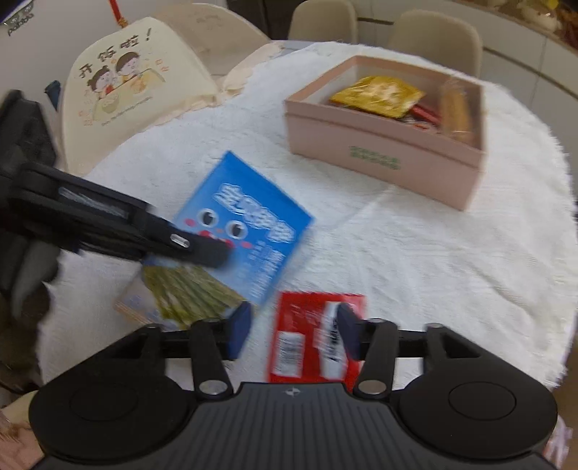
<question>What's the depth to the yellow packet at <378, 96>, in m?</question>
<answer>Around 0.26 m.</answer>
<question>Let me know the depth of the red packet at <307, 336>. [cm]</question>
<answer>17 cm, roughly.</answer>
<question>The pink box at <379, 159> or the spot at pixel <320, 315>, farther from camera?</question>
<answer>Probably the pink box at <379, 159>.</answer>
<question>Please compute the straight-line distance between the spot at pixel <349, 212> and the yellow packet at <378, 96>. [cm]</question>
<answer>Roughly 15 cm in a straight line.</answer>
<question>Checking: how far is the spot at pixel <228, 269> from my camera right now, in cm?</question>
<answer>It's about 17 cm away.</answer>
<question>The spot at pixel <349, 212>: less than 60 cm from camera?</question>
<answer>Yes</answer>
